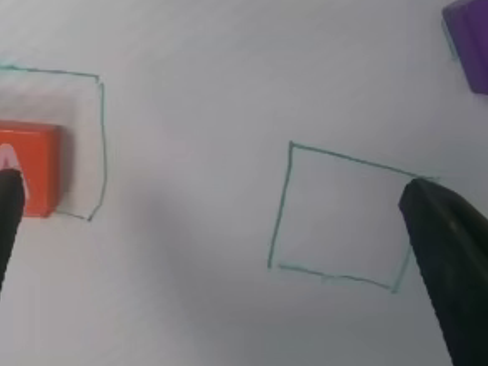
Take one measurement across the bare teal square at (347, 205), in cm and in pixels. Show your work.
Physical size ~ 4.4 cm
Edges: (334, 277), (357, 159)
Size in the image = sqrt((357 - 334)**2 + (277 - 159)**2) = 120 px
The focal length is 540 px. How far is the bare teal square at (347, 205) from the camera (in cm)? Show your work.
Distance = focal length * physical size / size in the image = 540 * 4.4 / 120 = 19.8 cm
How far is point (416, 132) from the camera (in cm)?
18.3
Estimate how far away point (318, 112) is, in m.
0.182
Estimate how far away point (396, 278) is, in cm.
19.9
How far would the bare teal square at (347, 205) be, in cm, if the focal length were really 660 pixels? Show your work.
Distance = focal length * physical size / size in the image = 660 * 4.4 / 120 = 24.2 cm
